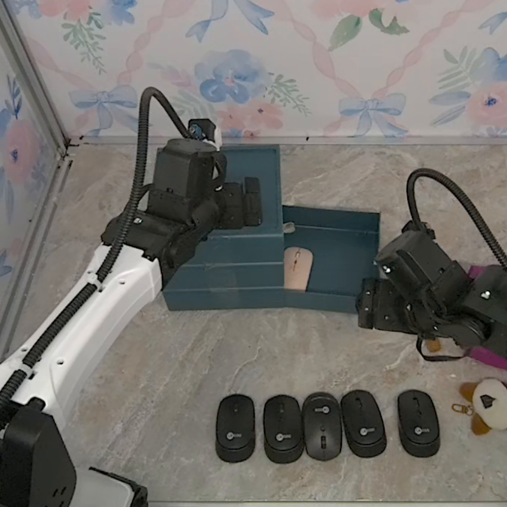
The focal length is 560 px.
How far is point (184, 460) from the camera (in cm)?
82.5
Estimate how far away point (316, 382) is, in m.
0.90
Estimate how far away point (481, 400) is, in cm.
85.1
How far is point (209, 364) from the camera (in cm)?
92.0
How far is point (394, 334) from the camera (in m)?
0.95
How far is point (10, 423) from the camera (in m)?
0.41
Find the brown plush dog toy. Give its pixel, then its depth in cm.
(493, 404), 84.7 cm
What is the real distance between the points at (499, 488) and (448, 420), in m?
0.11
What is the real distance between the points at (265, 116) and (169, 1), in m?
0.32
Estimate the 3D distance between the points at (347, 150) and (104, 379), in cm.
66.2
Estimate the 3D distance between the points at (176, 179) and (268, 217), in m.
0.24
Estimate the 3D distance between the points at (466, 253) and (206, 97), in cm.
61.7
